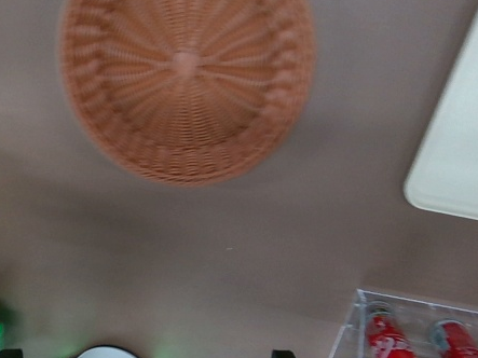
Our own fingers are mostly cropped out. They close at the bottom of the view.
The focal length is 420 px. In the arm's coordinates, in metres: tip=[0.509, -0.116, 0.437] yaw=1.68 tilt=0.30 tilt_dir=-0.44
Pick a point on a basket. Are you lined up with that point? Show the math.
Basket: pixel (187, 65)
Going straight down, the gripper lands at: (222, 129)
Gap right in the picture ≈ -0.047 m
Gap up in the picture ≈ 0.079 m
Picture right, in the arm's axes = (cos(yaw), sin(yaw)) = (cos(1.68), sin(1.68)) = (-0.109, 0.994)
Picture up, in the arm's axes = (-sin(yaw), cos(yaw)) = (-0.994, -0.109)
Move = gap right · picture right + gap up · picture up = -0.047 · (-0.109, 0.994) + 0.079 · (-0.994, -0.109) = (-0.073, -0.055) m
New position = tip + move = (0.509, -0.116) + (-0.073, -0.055) = (0.436, -0.171) m
Distance to move = √((-0.073)² + (-0.055)²) = 0.091 m
Lined up (within 0.02 m)? 0.091 ≥ 0.02, so no
